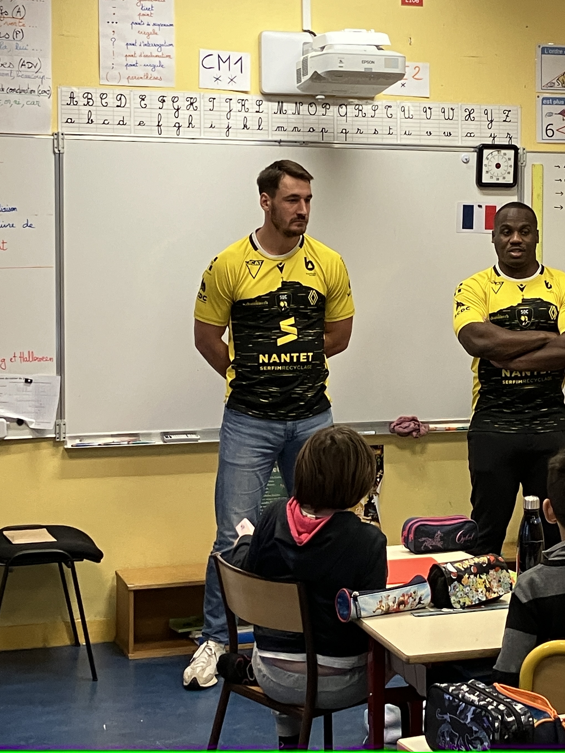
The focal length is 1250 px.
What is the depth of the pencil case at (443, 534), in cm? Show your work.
Opposite edges: (400, 536), (477, 533)
Physical span ≈ 22.8 cm
Span in pixels = √((477 − 400)² + (536 − 533)²) = 77 px
Distance from the camera = focal length × physical span / span in pixels = 1250 × 22.8 / 77 = 370.1 cm
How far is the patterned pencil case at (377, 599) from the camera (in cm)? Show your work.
Opposite edges: (335, 606), (430, 590)
Physical span ≈ 22.8 cm
Span in pixels = √((430 − 335)² + (606 − 590)²) = 96 px
Distance from the camera = focal length × physical span / span in pixels = 1250 × 22.8 / 96 = 296.9 cm
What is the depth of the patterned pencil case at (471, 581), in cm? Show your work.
Opposite edges: (431, 592), (515, 574)
Physical span ≈ 21.2 cm
Span in pixels = √((515 − 431)² + (592 − 574)²) = 86 px
Distance from the camera = focal length × physical span / span in pixels = 1250 × 21.2 / 86 = 308.1 cm
